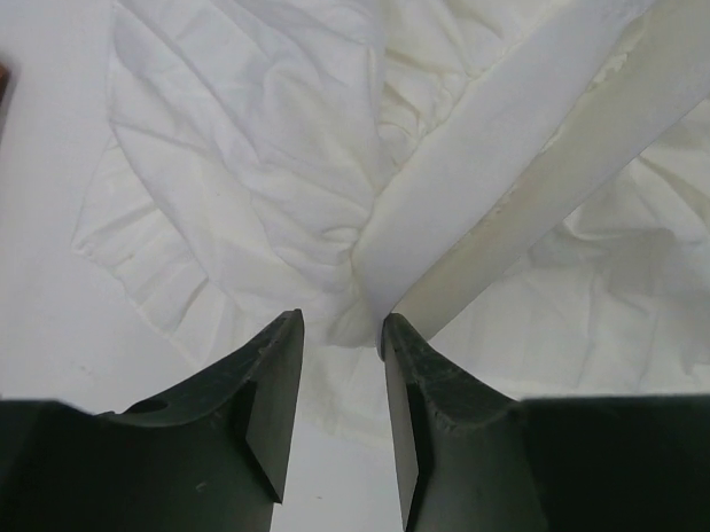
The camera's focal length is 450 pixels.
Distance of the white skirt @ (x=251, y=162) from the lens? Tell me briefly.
Somewhere near 7 in.
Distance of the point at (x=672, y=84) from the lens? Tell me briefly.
Somewhere near 6 in.
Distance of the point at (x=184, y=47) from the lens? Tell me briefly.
Somewhere near 8 in.
